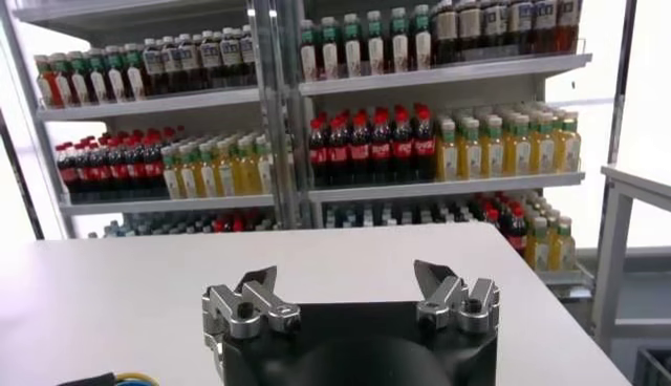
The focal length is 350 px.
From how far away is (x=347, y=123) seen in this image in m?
1.181

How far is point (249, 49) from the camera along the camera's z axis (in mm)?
1155

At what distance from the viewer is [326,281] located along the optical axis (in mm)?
503

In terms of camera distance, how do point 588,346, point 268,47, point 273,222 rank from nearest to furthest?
point 588,346
point 268,47
point 273,222

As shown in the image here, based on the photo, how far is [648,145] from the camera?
142.5 centimetres

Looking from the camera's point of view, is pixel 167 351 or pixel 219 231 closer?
pixel 167 351

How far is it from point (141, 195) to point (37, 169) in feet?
4.349

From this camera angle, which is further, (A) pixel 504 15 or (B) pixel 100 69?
(B) pixel 100 69

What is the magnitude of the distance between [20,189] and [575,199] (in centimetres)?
214.5

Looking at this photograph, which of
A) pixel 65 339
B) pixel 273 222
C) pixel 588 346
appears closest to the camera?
pixel 588 346

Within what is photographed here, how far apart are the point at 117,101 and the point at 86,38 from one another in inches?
20.39

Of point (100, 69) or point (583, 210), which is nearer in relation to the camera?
point (100, 69)

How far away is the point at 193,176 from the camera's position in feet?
4.097

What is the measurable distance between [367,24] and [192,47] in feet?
1.947

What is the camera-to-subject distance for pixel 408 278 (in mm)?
492

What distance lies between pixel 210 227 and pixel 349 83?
769 millimetres

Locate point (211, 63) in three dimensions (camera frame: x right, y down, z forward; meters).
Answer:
(-0.437, -0.455, 1.180)

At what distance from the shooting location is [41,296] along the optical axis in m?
0.537

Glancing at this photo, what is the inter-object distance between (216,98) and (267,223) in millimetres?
502

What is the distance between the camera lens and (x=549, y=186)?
1088 millimetres

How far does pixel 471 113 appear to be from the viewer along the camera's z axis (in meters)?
1.241

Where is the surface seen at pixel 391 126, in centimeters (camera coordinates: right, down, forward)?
(17.9, -24.1, 118.7)

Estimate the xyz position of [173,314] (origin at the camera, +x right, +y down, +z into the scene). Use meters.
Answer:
(-0.221, 0.156, 0.461)
